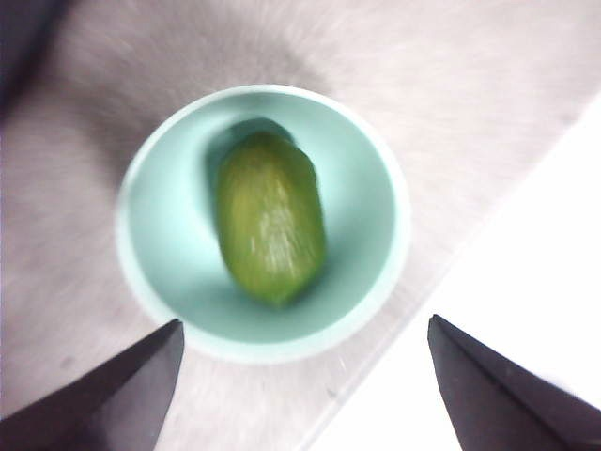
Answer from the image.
Operator: Relative to the gripper's fingertips, what are the x, y and z of the avocado? Camera axes x forward, y left, z up; units m.
Robot: (0.061, 0.017, 0.032)
